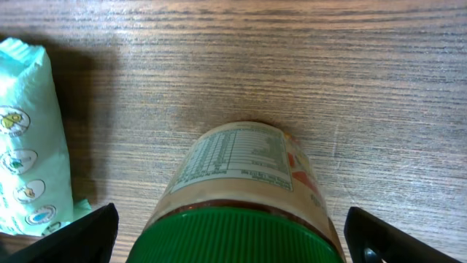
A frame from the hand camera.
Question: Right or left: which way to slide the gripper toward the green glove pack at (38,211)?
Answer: left

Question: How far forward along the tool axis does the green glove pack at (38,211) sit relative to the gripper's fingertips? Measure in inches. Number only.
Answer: 0.7

